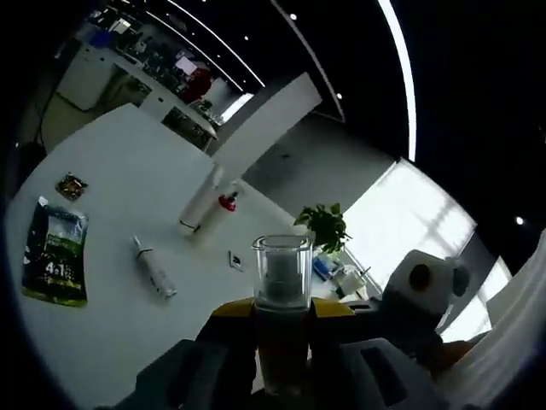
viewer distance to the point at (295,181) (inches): 127
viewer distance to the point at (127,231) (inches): 9
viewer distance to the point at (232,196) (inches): 15
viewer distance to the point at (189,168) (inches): 26
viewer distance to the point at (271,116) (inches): 101
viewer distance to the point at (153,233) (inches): 11
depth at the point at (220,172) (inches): 13
